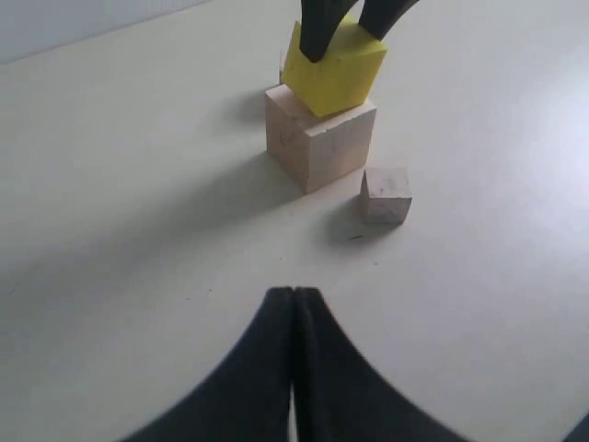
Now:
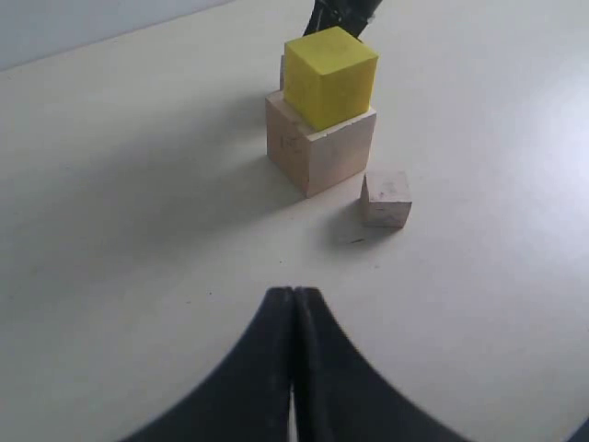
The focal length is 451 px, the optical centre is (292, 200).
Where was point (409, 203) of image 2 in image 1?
[409, 199]
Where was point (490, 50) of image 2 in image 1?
[489, 46]
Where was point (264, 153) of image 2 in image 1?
[264, 149]
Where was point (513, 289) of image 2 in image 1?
[514, 286]
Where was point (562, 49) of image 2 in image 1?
[562, 45]
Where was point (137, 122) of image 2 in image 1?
[135, 118]
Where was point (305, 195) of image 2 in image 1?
[304, 192]
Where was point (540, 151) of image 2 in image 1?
[540, 147]
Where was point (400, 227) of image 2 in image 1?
[400, 223]
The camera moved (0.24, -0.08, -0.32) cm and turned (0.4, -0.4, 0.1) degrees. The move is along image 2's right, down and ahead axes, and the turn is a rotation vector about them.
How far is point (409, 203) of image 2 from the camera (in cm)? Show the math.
Match in image 1: (409, 199)
Lens distortion: small
Without the rotation = (409, 199) rotated by (-0.4, 0.4, -0.1) degrees = (412, 202)
Disparity in x = 412 - 409 = 3 px, too small to triangulate
Depth by eye ~ 42.1 cm
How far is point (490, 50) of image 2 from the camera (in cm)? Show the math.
Match in image 1: (489, 46)
Lens distortion: small
Without the rotation = (489, 46) rotated by (-0.4, 0.4, -0.1) degrees = (492, 49)
Disparity in x = 492 - 490 = 2 px, too small to triangulate
Depth by eye ~ 66.1 cm
